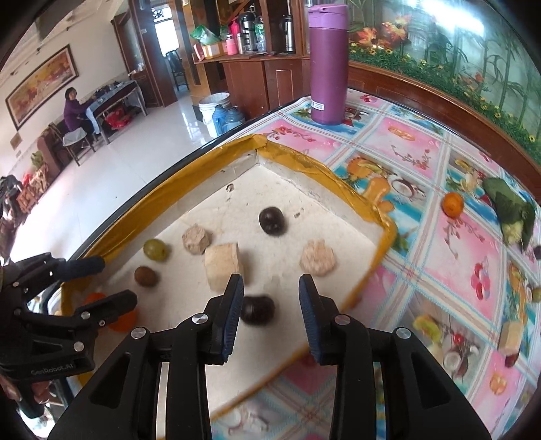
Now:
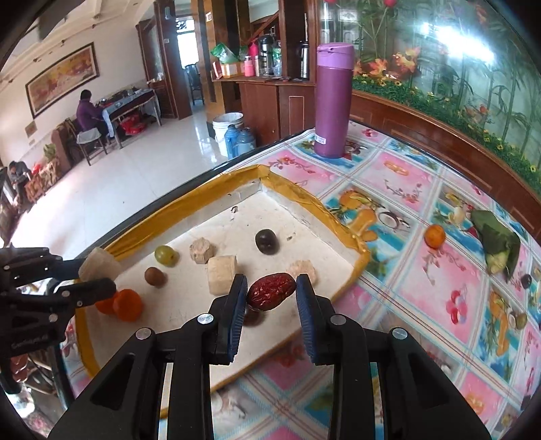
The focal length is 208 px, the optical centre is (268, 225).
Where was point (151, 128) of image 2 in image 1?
[137, 119]
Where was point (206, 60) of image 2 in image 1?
[186, 45]
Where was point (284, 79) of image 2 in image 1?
[269, 53]
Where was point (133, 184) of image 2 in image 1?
[124, 177]
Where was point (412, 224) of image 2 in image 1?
[427, 193]
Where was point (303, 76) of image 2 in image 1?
[289, 50]
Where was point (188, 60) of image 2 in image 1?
[168, 47]
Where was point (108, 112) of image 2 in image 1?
[92, 109]
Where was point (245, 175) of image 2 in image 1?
[239, 147]
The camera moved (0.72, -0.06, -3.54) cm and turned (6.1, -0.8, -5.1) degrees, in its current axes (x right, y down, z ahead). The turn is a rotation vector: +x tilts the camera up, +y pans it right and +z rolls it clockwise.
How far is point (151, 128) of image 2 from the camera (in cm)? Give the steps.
Same point in image 1: (137, 119)
Lens distortion: too large to triangulate
Depth by eye ≈ 294.0 cm
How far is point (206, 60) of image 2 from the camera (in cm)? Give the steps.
Same point in image 1: (186, 45)
Lens distortion: too large to triangulate
Depth by eye ≈ 150.3 cm
